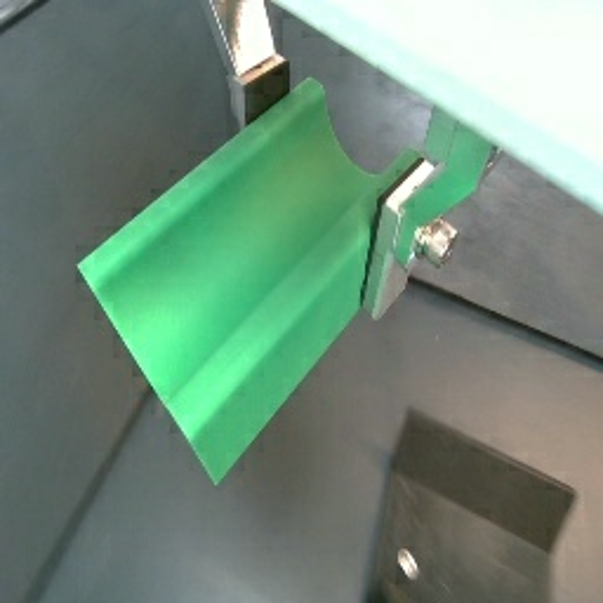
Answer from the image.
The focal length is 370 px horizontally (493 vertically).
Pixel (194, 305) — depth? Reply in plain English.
Measured from the camera, pixel (194, 305) is 13.1 cm away.

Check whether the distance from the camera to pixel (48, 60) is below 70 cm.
Yes

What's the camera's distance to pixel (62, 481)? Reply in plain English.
Relative to the camera, pixel (62, 481) sits at a depth of 26.4 cm.

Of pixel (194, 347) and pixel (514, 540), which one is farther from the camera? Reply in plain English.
Comparing how far pixel (514, 540) and pixel (194, 347) are from the camera, the farther is pixel (514, 540).

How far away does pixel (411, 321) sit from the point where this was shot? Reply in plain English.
From where the picture was taken, pixel (411, 321) is about 35.6 cm away.

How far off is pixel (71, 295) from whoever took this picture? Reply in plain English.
Pixel (71, 295) is at a depth of 27.7 cm.

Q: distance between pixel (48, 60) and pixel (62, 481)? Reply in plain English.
Going straight from pixel (48, 60) to pixel (62, 481) covers 23.7 cm.

